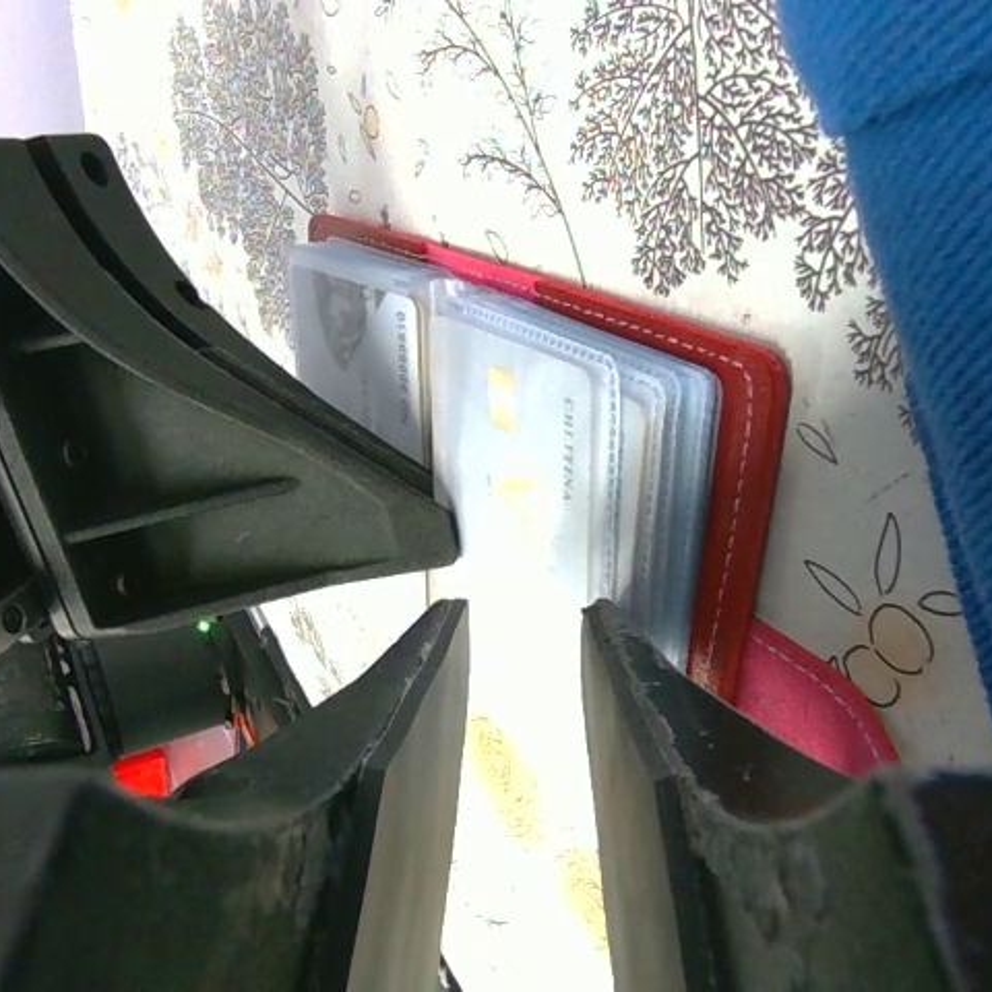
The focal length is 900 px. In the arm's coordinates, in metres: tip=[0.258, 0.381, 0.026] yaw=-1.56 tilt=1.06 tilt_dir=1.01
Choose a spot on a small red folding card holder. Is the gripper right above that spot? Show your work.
Small red folding card holder: pixel (749, 366)
Spot straight below the gripper: (632, 580)
Gap right in the picture: about 0.026 m
Gap up in the picture: about 0.045 m
Picture right, in the arm's axes = (cos(yaw), sin(yaw)) = (cos(-1.56), sin(-1.56)) = (0.011, -1.000)
Picture up, in the arm's axes = (-sin(yaw), cos(yaw)) = (1.000, 0.011)
Move = gap right * picture right + gap up * picture up = 0.026 * (0.011, -1.000) + 0.045 * (1.000, 0.011) = (0.045, -0.026) m
Target = tip + move = (0.258, 0.381) + (0.045, -0.026) = (0.303, 0.355) m
Distance to move = sqrt(0.045^2 + (-0.026)^2) = 0.052 m
Lined up (within 0.02 m)? 0.052 >= 0.02, so no
